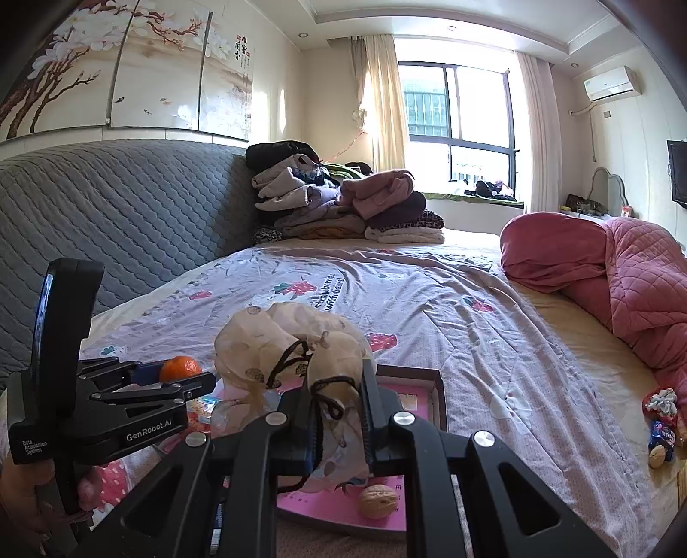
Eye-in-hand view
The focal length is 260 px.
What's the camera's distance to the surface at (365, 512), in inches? 6.6 inches
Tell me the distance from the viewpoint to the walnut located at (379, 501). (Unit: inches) 6.6 inches
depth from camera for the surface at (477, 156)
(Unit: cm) 273.0 centimetres
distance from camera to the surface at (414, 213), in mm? 1154 millimetres
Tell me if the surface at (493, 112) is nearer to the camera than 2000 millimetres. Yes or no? no
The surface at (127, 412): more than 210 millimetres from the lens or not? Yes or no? no
